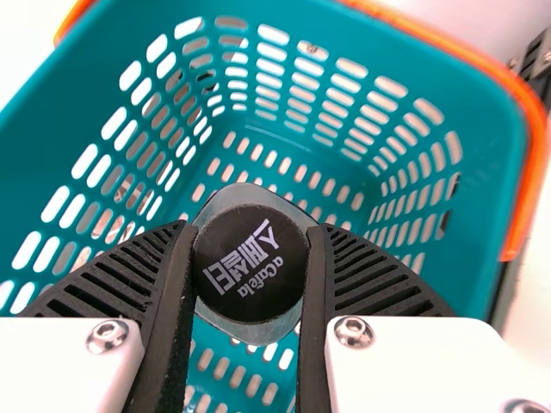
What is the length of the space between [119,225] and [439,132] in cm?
27.5

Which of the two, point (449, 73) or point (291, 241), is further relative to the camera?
point (449, 73)

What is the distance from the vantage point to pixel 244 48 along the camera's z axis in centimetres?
28.8

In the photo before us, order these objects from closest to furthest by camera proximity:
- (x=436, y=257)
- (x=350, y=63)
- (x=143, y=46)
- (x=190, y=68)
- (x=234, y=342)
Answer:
(x=436, y=257), (x=143, y=46), (x=350, y=63), (x=190, y=68), (x=234, y=342)

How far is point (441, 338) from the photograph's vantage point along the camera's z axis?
0.215 ft

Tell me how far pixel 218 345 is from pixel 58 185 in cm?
21.2

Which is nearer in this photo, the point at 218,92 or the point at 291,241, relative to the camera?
the point at 291,241

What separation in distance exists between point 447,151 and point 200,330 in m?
0.279

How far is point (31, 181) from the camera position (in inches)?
7.72

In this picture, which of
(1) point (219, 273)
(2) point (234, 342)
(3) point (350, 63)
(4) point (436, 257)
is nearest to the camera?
(1) point (219, 273)

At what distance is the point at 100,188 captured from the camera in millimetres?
254

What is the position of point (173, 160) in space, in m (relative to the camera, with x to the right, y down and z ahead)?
(-0.100, -0.040, 0.329)

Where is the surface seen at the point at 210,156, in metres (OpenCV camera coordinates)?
(-0.074, -0.052, 0.385)

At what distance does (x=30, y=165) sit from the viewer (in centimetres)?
19.1

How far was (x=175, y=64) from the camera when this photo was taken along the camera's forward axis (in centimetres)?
27.0

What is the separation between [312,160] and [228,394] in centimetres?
25.9

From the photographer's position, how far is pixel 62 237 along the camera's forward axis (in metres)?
0.238

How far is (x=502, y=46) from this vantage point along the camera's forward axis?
45.9 cm

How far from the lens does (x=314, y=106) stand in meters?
0.324

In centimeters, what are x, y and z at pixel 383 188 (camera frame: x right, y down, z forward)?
(11.1, -1.3, 34.7)

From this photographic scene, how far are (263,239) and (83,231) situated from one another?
0.680 ft

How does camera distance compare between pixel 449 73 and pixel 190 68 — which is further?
pixel 190 68

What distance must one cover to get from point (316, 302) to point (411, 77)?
0.216 meters
